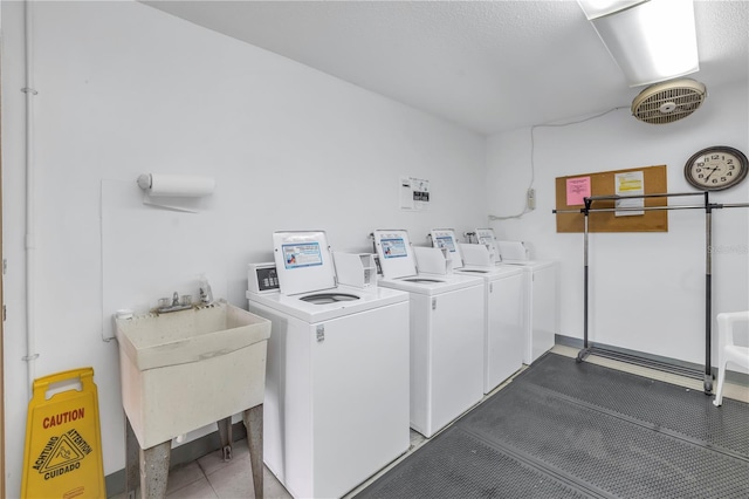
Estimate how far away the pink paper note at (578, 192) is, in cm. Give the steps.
Endpoints: (578, 176), (578, 205)
Real size: about 30.2 cm
Size in pixels = 205 - 176 = 29 px
Focal length: about 330 px
Depth = focal length * real size / size in pixels = 330 * 30.2 / 29 = 343.7 cm
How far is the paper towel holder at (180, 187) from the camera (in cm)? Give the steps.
Endpoints: (137, 183), (215, 186)
Real size: about 39.8 cm
Size in pixels = sqrt((215 - 137)^2 + (186 - 183)^2) = 78 px
Depth = focal length * real size / size in pixels = 330 * 39.8 / 78 = 168.4 cm
